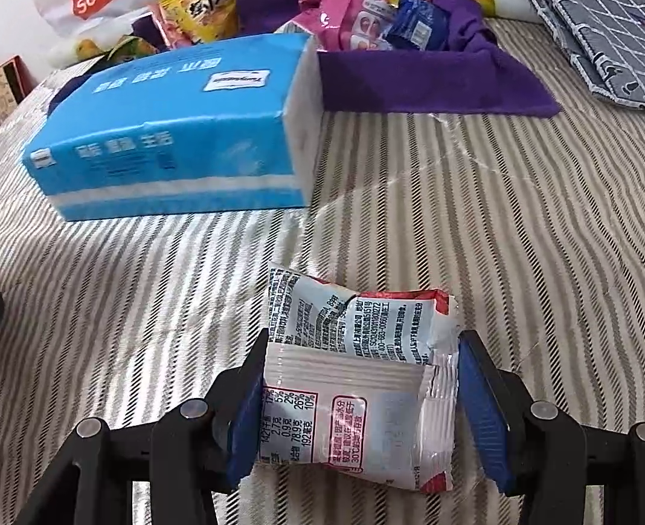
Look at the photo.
Q: What's the as-the-crow-flies distance from point column 453, row 344 to point column 436, row 291, in metres?
A: 0.016 metres
Q: How much deeper does point column 363, row 128 sit in the image than point column 393, row 508, in metres?
A: 0.107 metres
Q: Between point column 453, row 344 and point column 358, row 106, how much farther out is the latter, in metres?
A: 0.108 metres
